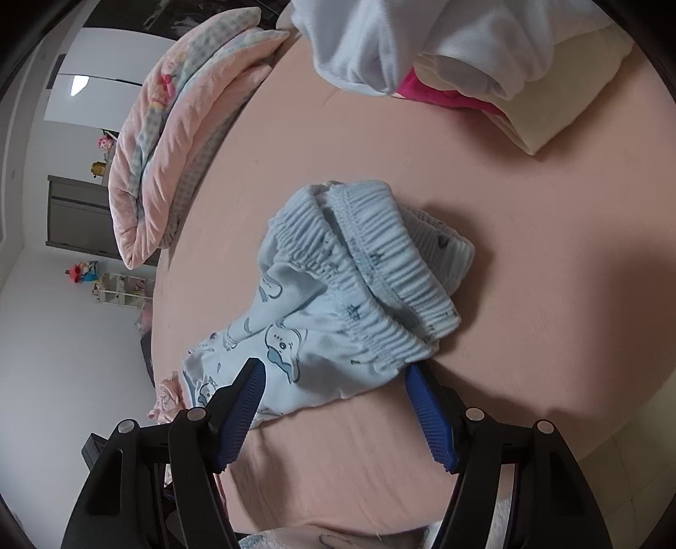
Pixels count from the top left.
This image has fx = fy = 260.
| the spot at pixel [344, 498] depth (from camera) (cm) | 13.3 |
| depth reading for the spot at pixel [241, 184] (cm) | 36.8 |
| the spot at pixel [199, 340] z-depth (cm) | 40.0 |
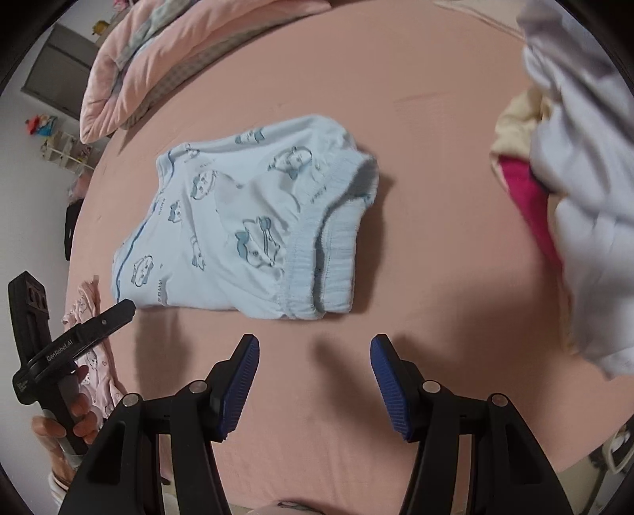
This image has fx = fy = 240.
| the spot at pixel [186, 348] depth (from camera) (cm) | 21.7 |
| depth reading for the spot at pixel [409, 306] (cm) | 14.4 |
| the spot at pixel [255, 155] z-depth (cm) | 20.1 |
